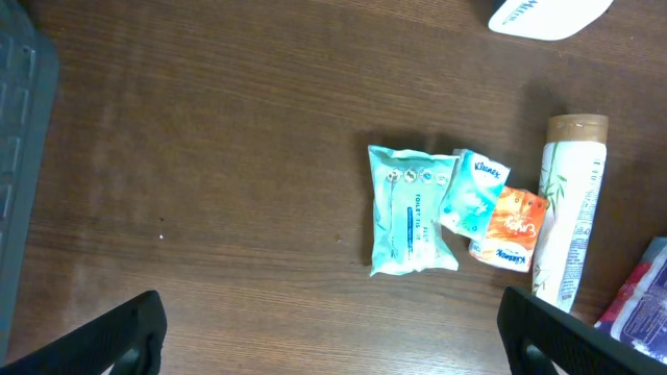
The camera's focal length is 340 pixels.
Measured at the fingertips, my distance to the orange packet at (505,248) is 28 centimetres.
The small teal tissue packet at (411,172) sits 23 centimetres from the gripper's fingertips.
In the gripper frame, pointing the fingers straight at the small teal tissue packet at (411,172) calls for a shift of 7 centimetres right and 5 centimetres down.
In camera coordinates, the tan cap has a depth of 31 centimetres.
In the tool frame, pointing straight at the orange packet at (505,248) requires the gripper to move down.
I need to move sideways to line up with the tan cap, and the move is 22 centimetres right.
